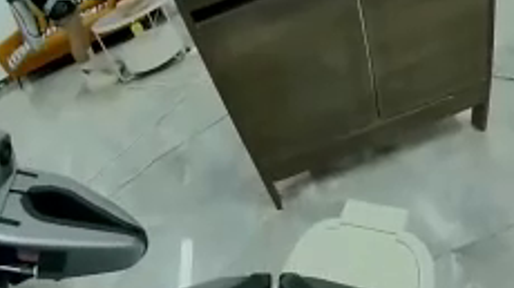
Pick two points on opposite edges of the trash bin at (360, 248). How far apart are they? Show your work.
Real size ~ 19.9 cm
Edges: (304, 232), (431, 259)
Size in pixels = sqrt((431 - 304)**2 + (259 - 232)**2) = 130 px
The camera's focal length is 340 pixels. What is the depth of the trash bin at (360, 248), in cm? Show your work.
Depth = focal length * real size / size in pixels = 340 * 19.9 / 130 = 52.0 cm
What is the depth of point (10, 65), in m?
2.99
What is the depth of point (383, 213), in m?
0.52
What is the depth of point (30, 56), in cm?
298.0
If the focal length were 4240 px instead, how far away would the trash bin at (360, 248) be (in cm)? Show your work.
Depth = focal length * real size / size in pixels = 4240 * 19.9 / 130 = 649.0 cm
